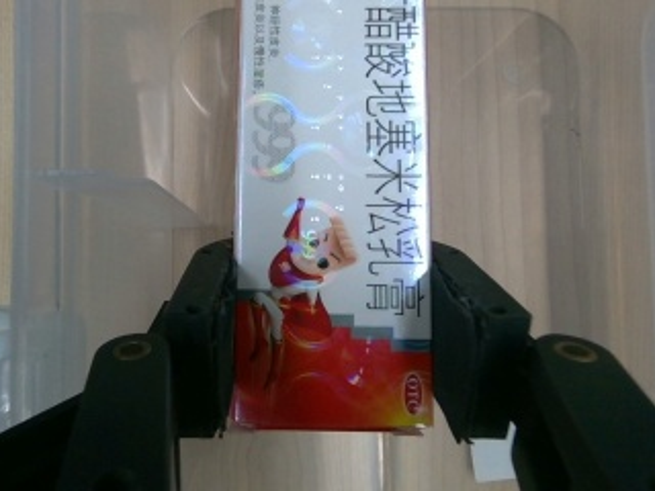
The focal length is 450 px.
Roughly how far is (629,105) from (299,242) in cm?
18.7

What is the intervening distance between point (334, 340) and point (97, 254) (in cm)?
12.3

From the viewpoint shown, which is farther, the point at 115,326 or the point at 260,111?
the point at 115,326

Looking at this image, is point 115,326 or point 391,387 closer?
point 391,387

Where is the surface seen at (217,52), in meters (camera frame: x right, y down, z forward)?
(-0.046, -0.080, 0.181)

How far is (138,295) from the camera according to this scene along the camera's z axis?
0.17 metres

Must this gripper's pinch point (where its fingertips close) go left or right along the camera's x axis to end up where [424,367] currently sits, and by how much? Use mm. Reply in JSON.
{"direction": "right", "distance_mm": 22}

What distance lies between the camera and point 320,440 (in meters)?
0.18

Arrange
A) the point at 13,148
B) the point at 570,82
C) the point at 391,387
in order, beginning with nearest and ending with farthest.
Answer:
the point at 391,387 → the point at 13,148 → the point at 570,82

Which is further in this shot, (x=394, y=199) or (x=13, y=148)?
(x=13, y=148)

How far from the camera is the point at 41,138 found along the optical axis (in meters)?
0.17

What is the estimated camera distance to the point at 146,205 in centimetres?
17.4

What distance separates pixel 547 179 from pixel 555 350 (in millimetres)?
145

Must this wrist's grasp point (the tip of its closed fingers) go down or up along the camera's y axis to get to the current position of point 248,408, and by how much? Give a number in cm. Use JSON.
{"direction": "down", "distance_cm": 2.5}

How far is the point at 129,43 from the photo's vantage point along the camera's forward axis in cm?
17.6

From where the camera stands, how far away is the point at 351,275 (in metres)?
0.09

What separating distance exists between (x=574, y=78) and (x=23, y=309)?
25.1 cm

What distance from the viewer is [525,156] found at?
0.645ft

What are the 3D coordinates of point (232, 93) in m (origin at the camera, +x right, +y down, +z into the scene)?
(-0.040, -0.063, 0.181)

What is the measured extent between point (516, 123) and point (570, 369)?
0.502 ft

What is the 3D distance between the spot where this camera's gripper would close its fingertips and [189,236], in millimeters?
84

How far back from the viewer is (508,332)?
75mm

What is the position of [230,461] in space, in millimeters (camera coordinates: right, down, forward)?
(-39, 87, 175)

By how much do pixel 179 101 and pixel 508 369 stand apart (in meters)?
0.16

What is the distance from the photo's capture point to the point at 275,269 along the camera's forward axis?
0.306ft

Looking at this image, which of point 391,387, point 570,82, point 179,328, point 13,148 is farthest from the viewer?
point 570,82

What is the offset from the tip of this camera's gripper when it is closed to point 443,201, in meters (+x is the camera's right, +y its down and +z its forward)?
(0.050, -0.027, 0.078)
